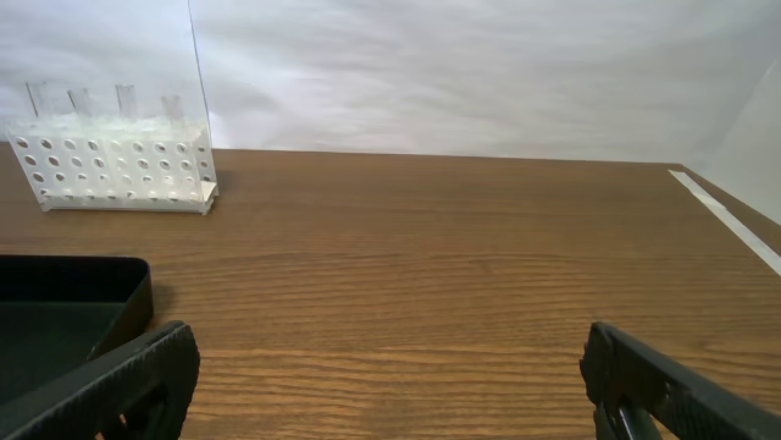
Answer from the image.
the tray near x=75, y=298 z-depth ... 31.9 cm.
breadth of the white perforated rack near x=106, y=164 ... 9.6 cm.
